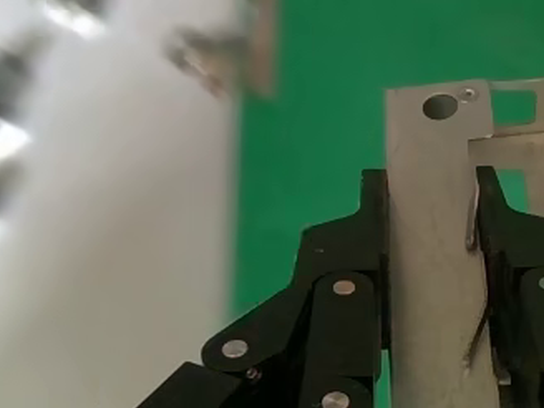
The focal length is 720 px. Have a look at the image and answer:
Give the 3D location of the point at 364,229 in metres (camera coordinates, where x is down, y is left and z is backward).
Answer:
(0.005, -0.018, -0.138)

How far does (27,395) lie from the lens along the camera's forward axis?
539mm

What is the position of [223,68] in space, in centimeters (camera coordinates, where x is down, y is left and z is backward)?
(-7.7, 2.6, -41.4)

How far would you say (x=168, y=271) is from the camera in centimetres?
51.3

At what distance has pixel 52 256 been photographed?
57.8cm

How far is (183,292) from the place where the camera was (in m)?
0.499

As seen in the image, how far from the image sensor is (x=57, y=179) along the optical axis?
0.606 m

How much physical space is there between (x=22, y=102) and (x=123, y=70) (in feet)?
0.363

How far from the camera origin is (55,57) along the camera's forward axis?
2.185 feet

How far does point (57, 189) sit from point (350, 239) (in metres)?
0.501

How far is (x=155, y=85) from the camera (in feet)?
1.922

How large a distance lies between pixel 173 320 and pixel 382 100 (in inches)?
8.94

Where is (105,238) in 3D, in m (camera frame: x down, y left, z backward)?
(0.024, 0.119, -0.555)

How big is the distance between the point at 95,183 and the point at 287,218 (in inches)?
10.64

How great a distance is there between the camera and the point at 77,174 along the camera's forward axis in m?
0.596

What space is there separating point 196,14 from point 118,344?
0.865 feet

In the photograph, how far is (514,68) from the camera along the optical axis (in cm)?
31.8

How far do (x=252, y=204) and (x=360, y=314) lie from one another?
0.253m
